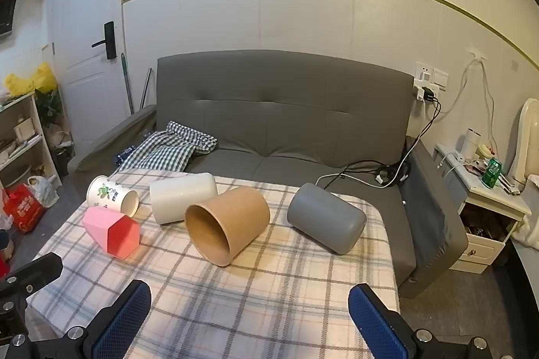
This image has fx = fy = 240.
**How broad is the brown paper cup at 222,224? [centimetres] Round it.**
7 centimetres

**Measure longest side of the brown paper cup at 222,224. [centimetres] Round it.**
11 centimetres

**How far away from the viewer does the brown paper cup at 222,224 sit? [centimetres] Round it.**
26 centimetres

**What's the camera depth reading for the plaid blanket at 256,340? [centimetres] Round it.**
23 centimetres

